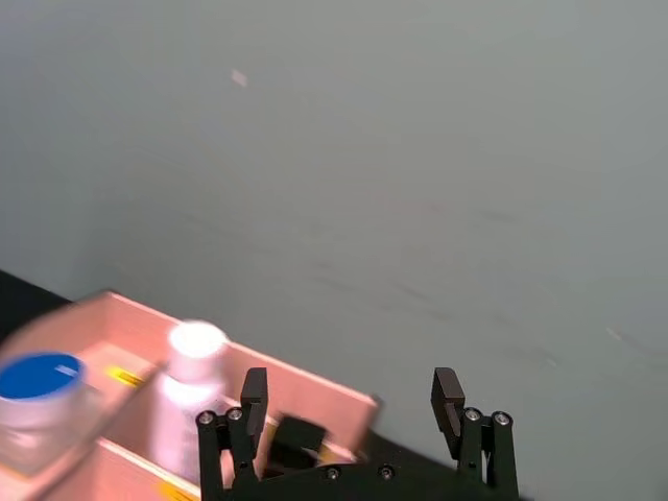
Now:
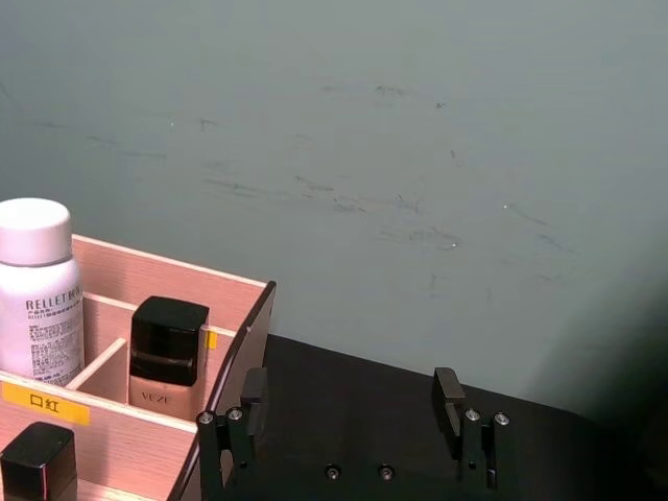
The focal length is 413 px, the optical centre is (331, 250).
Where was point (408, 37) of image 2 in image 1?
[516, 168]
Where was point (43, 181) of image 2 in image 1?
[176, 264]
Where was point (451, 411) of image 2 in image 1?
on the gripper
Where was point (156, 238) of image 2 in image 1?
[263, 323]
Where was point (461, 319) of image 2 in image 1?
[558, 441]
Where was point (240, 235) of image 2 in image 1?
[340, 329]
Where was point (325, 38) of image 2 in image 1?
[436, 165]
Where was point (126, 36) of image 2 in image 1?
[262, 154]
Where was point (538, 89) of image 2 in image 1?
[651, 222]
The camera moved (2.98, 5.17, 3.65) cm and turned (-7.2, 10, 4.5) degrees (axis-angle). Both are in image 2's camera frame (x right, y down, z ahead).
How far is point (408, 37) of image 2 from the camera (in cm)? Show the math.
In image 1: (516, 168)
Lens distortion: small
Without the rotation = (516, 168) rotated by (7.2, -10, -4.5) degrees = (431, 108)
Parallax in y = 108 - 37 = 71 px
Pixels from centre = 108 - 250 = -142 px
Depth = (focal length * move down - pixels from centre * move ahead) / parallax = (413 * 5.17 - (-142) * 3.65) / 71 = (2135.21 - (-518.3)) / 71 = 2653.51 / 71 = 37.4 cm
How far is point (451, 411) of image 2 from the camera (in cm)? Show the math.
In image 1: it moves with the camera, so can't triangulate
Depth by eye: about 14.4 cm
